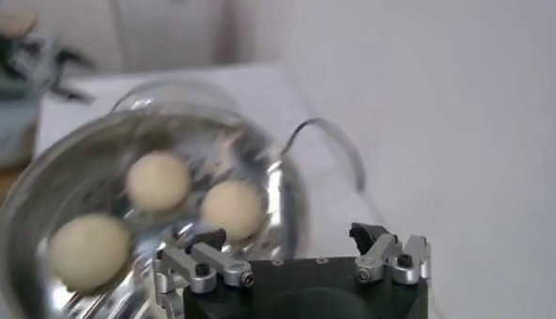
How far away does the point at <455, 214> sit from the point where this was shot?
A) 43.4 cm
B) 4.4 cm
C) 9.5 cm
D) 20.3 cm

A

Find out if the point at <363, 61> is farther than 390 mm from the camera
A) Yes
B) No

A

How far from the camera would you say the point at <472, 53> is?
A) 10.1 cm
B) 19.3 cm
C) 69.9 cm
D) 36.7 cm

D

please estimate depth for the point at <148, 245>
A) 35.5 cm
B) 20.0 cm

A

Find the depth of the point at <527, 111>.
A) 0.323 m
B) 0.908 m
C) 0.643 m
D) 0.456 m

A

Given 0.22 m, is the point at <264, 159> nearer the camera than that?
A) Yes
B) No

B

